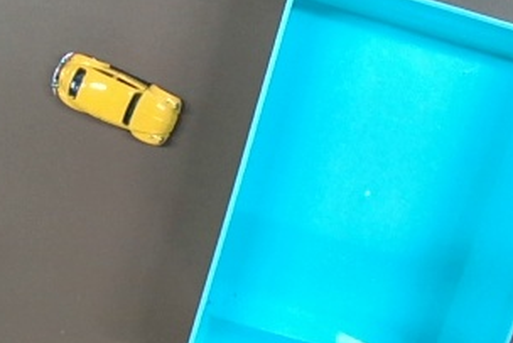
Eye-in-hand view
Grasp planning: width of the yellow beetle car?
Somewhere near 44mm.

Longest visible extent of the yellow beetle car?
Somewhere around 111mm.

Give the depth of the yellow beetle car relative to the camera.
Roughly 540mm from the viewpoint.

